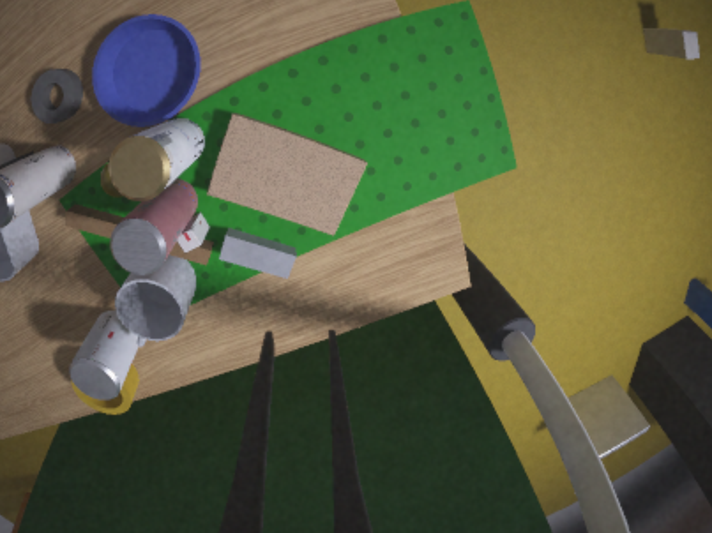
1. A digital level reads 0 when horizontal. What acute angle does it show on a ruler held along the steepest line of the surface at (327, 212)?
Approximately 0 degrees
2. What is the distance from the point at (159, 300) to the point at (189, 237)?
Approximately 5.5 inches
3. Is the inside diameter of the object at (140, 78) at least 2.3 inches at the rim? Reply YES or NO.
YES
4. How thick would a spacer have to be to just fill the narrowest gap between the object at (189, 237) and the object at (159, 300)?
Approximately 1.4 inches
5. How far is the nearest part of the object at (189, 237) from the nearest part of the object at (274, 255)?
Approximately 0.9 inches
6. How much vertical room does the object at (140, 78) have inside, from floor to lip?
Approximately 0.9 inches
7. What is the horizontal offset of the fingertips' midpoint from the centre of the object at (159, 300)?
Approximately 8.4 inches
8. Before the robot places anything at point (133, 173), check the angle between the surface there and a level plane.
Approximately 0 degrees
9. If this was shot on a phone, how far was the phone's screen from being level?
Approximately 30 degrees
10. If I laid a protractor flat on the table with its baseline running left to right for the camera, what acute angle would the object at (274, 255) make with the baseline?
Approximately 24 degrees
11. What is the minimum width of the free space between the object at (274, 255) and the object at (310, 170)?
Approximately 1.5 inches
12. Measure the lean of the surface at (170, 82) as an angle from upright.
Approximately 90 degrees
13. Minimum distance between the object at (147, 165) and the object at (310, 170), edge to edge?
Approximately 0.8 inches
